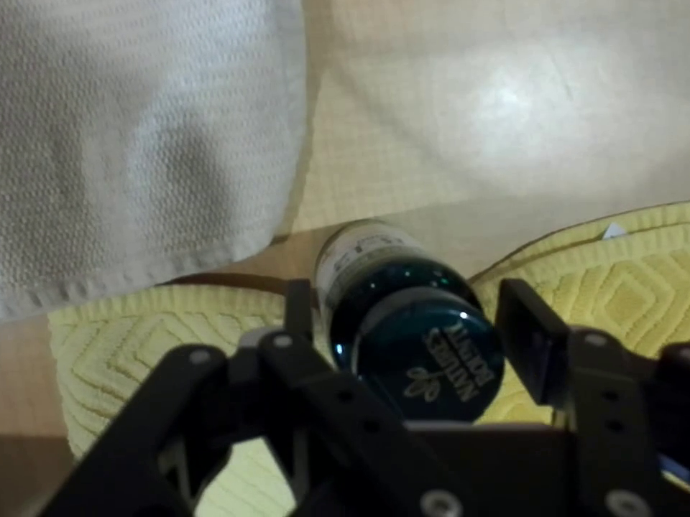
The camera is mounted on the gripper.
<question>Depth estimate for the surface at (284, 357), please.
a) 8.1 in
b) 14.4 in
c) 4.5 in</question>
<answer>c</answer>
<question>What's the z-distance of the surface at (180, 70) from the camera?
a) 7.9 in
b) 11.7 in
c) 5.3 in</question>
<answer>a</answer>
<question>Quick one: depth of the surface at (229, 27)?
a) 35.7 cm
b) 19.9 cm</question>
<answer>b</answer>
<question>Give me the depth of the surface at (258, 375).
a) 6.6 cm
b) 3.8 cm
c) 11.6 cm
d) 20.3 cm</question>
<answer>c</answer>
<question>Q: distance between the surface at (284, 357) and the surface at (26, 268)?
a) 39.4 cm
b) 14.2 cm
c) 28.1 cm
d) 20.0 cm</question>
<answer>b</answer>
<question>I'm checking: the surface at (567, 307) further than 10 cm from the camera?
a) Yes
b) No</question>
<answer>a</answer>
